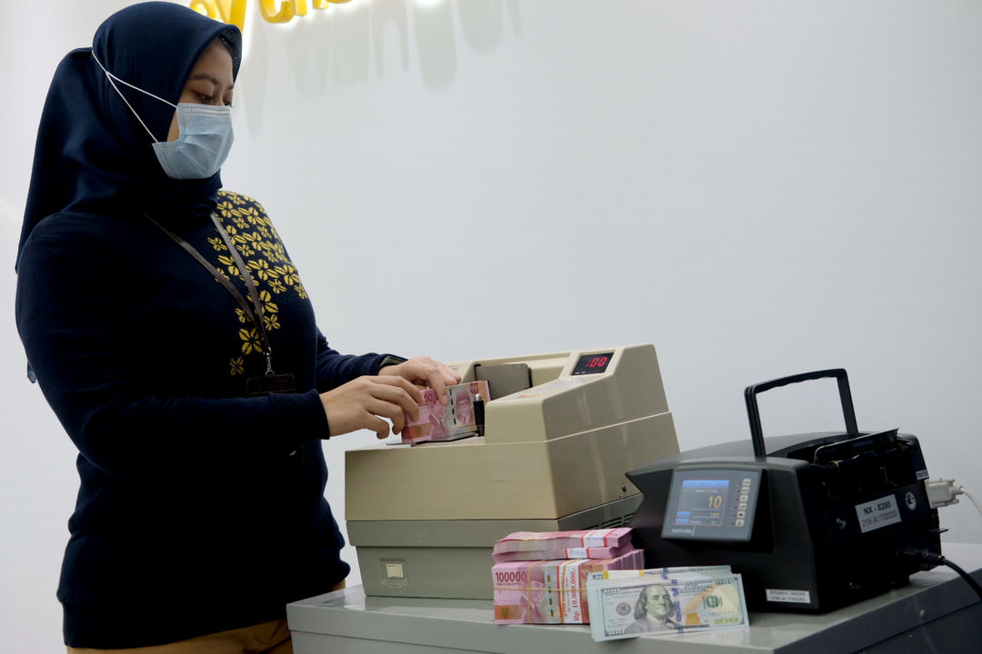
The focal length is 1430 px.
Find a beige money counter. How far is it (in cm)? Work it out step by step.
Position in the image: (510, 469)
Edges: (359, 557), (660, 381)
Apparent size = sqrt((660 - 359)^2 + (557 - 381)^2) = 349 px
Actual size: about 41.1 cm
Depth = focal length * actual size / apparent size = 1430 * 41.1 / 349 = 168.4 cm
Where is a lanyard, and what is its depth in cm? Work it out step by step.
Position in the image: (228, 284)
Edges: (145, 213), (273, 374)
Apparent size = sqrt((273 - 145)^2 + (374 - 213)^2) = 206 px
Actual size: about 24.4 cm
Depth = focal length * actual size / apparent size = 1430 * 24.4 / 206 = 169.4 cm
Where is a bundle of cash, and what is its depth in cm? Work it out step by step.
Position in the image: (664, 603)
Edges: (589, 605), (745, 599)
Apparent size = sqrt((745 - 589)^2 + (605 - 599)^2) = 156 px
Actual size: about 15.3 cm
Depth = focal length * actual size / apparent size = 1430 * 15.3 / 156 = 140.2 cm
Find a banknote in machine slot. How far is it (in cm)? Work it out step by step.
Position in the image: (446, 414)
Edges: (402, 440), (489, 392)
Apparent size = sqrt((489 - 402)^2 + (440 - 392)^2) = 99 px
Actual size: about 12.3 cm
Depth = focal length * actual size / apparent size = 1430 * 12.3 / 99 = 177.7 cm
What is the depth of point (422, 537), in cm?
169.1
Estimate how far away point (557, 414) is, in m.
1.63
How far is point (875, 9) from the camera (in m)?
2.23
